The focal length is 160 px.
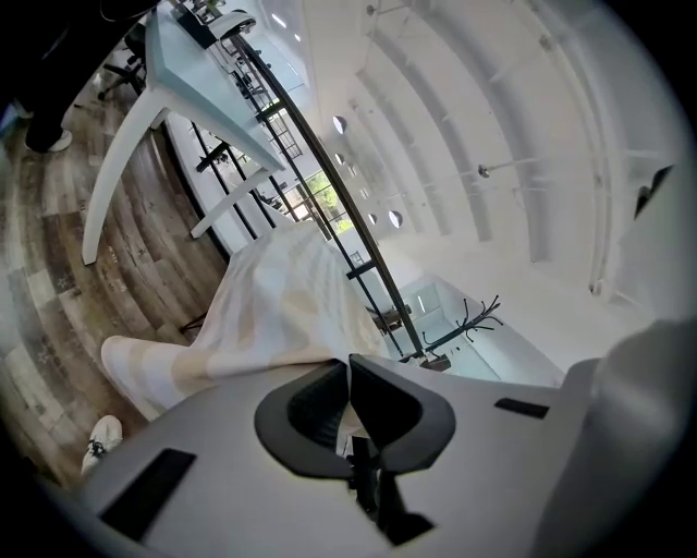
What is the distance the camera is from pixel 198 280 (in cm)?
77.3

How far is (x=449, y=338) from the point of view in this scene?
3.802ft

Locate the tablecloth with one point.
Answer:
[273,295]

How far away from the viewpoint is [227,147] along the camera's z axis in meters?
0.85

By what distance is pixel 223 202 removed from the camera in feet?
2.54
